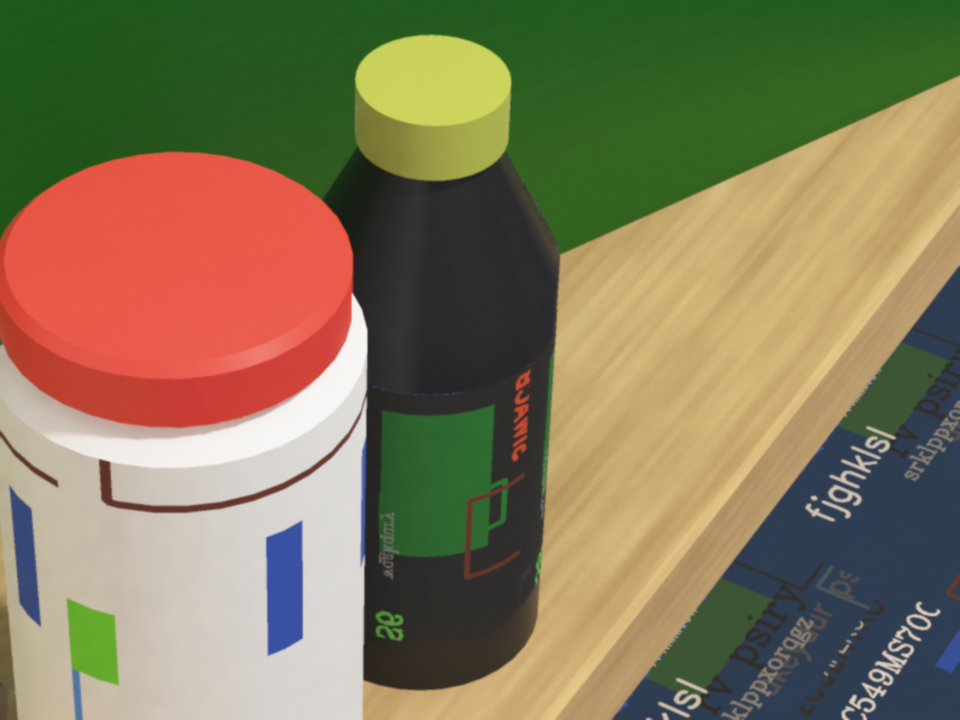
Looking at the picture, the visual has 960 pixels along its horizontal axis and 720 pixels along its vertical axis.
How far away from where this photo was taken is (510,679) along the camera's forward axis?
68.6 cm

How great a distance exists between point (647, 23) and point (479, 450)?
16.8cm

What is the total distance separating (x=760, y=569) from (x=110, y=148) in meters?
1.043

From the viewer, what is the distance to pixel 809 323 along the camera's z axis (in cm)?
78.1

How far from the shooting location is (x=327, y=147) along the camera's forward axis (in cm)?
72.3

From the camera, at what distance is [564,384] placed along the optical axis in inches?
29.93

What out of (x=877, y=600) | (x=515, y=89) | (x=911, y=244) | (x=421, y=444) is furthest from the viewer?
(x=877, y=600)

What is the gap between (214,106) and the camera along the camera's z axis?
693 mm

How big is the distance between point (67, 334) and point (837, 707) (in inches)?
43.72

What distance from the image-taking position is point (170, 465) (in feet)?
1.806

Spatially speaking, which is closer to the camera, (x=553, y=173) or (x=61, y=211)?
(x=61, y=211)

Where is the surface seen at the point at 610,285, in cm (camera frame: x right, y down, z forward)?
(3.3, -1.9, 79.0)

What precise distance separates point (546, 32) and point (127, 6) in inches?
4.90

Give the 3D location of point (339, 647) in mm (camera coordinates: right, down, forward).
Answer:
(-27, 55, 605)

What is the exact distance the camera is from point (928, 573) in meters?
1.688

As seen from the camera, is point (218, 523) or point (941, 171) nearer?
point (218, 523)

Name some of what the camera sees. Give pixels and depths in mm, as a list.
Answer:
- bottle (448, 363): 622 mm

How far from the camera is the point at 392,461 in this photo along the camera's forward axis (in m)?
0.640
